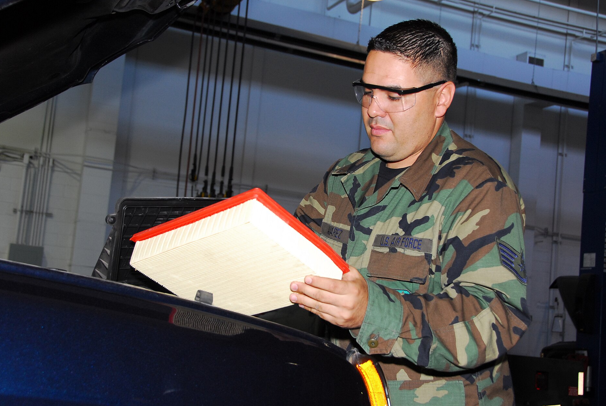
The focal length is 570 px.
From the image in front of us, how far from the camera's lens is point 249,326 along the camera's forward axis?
0.87 m

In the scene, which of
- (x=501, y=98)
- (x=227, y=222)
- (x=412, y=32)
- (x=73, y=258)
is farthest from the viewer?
(x=501, y=98)

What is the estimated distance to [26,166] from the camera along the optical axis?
6563mm

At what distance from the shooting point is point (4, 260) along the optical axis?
778 mm

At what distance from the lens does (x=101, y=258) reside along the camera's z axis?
1531 millimetres

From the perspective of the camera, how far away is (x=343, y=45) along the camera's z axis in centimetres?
673

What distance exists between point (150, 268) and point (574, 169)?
967cm

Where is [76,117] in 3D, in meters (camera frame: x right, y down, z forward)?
(-2.75, -1.03, 6.81)

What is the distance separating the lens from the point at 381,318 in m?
1.16

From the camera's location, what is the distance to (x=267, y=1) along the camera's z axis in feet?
24.0

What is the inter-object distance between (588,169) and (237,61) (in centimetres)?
452

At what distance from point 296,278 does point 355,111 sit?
7.44 m

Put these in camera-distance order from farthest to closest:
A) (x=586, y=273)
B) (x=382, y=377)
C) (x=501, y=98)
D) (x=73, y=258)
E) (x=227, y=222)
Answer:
1. (x=501, y=98)
2. (x=73, y=258)
3. (x=586, y=273)
4. (x=382, y=377)
5. (x=227, y=222)

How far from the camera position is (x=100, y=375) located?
70cm

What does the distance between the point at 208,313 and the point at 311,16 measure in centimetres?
682

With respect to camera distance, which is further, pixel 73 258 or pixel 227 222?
pixel 73 258

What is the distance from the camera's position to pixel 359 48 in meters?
6.72

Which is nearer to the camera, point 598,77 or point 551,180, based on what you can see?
point 598,77

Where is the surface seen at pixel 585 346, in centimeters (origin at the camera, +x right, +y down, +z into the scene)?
(212, 107, 428)

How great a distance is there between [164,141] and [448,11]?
15.1 ft

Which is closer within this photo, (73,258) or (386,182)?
(386,182)

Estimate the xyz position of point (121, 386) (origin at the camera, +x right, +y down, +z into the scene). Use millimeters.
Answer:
(-227, 229, 703)

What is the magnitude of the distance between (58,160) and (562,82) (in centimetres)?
695
